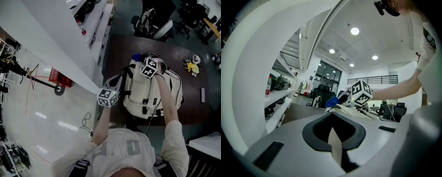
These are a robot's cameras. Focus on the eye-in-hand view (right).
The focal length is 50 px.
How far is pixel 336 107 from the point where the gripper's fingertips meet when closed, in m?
0.103

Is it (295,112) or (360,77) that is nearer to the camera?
(295,112)

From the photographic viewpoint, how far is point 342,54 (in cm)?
496.4

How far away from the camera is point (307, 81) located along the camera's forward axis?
15.828 feet

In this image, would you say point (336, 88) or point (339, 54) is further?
point (336, 88)

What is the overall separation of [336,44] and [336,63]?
2.132 m

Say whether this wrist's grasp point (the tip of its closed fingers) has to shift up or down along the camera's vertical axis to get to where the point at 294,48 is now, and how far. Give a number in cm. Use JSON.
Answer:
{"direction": "up", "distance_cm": 74.7}

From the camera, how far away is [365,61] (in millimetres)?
5257

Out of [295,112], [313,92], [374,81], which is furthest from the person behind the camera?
[374,81]

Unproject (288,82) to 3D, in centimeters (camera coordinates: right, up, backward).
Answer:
(-113.7, 9.4, -114.1)

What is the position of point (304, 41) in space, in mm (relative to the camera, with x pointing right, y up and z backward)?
(-950, 1562, -1352)

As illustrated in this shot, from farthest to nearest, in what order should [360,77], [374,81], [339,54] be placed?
1. [360,77]
2. [339,54]
3. [374,81]

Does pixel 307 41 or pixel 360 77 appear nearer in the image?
pixel 307 41

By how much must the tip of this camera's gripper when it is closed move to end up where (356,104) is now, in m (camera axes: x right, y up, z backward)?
(0.098, -0.021, -0.088)

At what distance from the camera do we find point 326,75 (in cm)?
623.8

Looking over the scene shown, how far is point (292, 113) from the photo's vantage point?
290 mm

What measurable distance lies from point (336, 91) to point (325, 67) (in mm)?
3506

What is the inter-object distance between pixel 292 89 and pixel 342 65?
6.555 m

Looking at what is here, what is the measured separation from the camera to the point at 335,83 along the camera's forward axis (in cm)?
684.8

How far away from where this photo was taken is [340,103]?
272mm

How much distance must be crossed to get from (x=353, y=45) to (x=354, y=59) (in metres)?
1.924

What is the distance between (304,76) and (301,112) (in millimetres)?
5247

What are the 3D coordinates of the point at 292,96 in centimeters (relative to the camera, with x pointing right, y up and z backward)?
(-160.3, -39.6, -183.0)

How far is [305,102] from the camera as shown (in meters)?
3.249

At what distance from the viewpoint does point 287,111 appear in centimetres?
28.2

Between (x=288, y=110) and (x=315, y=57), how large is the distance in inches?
245.52

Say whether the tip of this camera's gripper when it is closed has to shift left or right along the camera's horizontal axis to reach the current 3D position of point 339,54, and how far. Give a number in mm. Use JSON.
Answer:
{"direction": "right", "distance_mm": 832}
